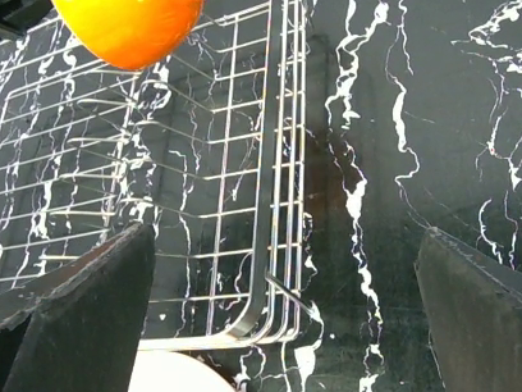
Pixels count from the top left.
In the frame, which way do you look from the dish rack at pixel 186,146 to find the orange bowl at pixel 129,1: down or up? up
For the orange bowl at pixel 129,1 to end up horizontally centred in the image, which way sideways does it need to move? right
would sliding the gripper to the right take it further from the dish rack at pixel 186,146? True or false? True
Answer farther or closer: relative to the camera, which way must the orange bowl at pixel 129,1 move to reach the dish rack at pixel 186,146? farther
